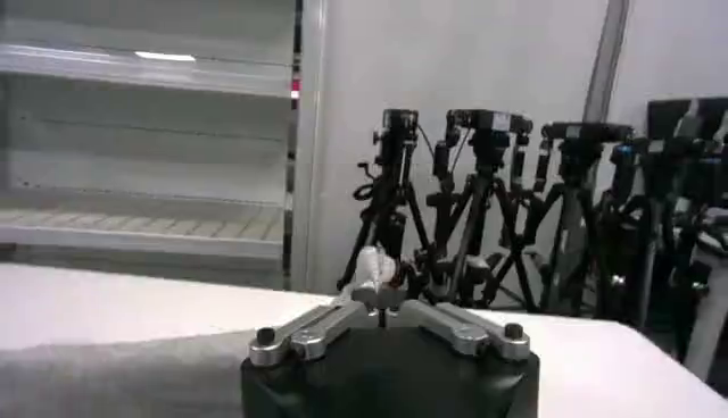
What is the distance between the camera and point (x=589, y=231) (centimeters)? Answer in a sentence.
From the lens, point (x=589, y=231) is about 105.7 centimeters away.
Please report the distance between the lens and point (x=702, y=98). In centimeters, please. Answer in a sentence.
The distance from the camera to point (x=702, y=98) is 126.8 centimeters.
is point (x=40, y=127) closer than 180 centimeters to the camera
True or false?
True
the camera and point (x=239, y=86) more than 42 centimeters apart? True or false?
True
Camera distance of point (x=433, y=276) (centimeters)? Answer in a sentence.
Seen from the camera, point (x=433, y=276) lies at a depth of 101.9 centimeters.
